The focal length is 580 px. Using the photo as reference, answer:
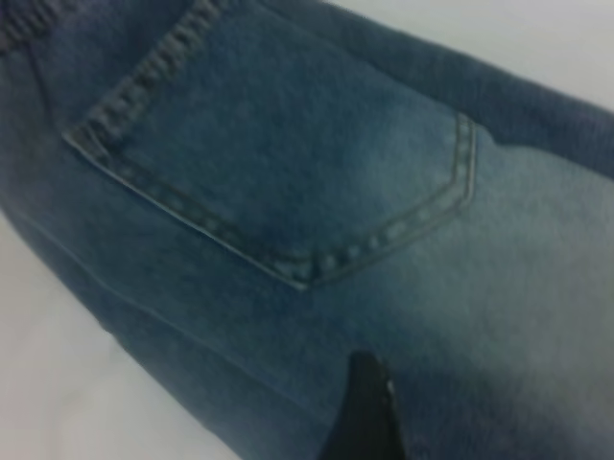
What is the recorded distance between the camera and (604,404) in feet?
0.60

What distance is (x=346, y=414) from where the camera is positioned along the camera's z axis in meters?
0.10

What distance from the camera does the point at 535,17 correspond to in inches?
10.35

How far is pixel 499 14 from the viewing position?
0.27 meters

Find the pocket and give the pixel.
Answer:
[287,152]

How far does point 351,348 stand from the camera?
196 millimetres

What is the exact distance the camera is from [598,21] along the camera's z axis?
0.26m

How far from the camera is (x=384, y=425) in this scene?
0.10m
